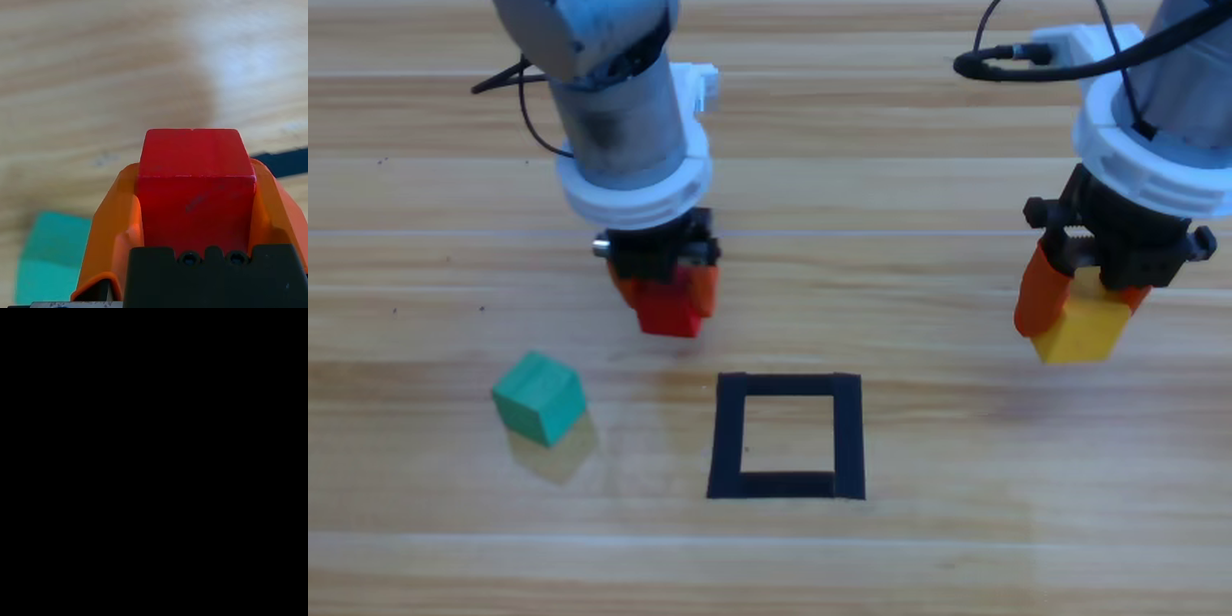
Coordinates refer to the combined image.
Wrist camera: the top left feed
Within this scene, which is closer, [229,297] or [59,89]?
[229,297]

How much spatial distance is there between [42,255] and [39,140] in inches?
2.51

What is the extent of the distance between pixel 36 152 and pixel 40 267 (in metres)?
0.064

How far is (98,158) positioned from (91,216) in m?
0.045

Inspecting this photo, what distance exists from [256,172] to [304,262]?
0.141ft

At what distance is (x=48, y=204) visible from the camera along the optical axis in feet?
0.673

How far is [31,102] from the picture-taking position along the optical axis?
0.172 m

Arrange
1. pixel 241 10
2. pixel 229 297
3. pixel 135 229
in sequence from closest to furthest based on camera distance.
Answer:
1. pixel 229 297
2. pixel 135 229
3. pixel 241 10

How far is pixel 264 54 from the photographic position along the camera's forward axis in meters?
0.159

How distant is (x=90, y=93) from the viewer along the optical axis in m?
0.170

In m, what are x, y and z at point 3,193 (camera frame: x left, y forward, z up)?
(0.093, 0.201, -0.024)

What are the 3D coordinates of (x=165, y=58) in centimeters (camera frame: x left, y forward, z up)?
(-0.6, 16.1, 4.8)

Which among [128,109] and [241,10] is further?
[128,109]

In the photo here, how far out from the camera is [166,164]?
0.369ft

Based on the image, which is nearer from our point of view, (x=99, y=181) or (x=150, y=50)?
(x=150, y=50)

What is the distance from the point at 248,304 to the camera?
2.54 inches

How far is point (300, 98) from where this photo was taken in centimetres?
17.1

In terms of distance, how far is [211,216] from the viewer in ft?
0.369

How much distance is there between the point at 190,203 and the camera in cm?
11.0

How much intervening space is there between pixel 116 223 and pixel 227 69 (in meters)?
0.103

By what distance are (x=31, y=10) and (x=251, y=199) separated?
129 mm

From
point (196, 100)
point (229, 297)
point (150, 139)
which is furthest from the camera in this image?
point (196, 100)

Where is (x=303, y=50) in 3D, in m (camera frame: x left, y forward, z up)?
(-0.076, 0.158, 0.053)
